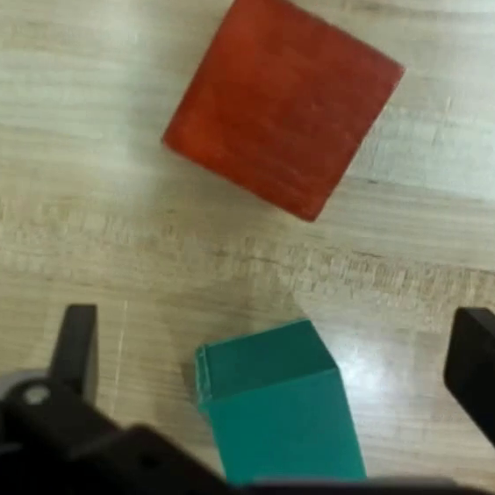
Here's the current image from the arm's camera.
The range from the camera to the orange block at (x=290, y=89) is 17.6 cm.
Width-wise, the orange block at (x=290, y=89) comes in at 5.0 cm.
